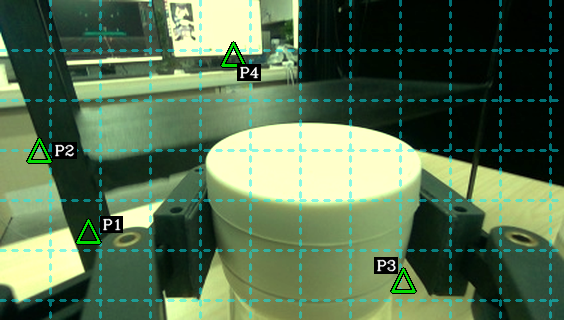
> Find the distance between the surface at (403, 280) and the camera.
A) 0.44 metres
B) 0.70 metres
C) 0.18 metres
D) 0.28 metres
D
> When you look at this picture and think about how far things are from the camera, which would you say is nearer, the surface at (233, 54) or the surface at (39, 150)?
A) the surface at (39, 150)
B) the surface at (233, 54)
A
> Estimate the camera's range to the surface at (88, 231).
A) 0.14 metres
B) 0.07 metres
A
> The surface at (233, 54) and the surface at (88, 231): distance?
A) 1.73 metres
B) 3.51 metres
A
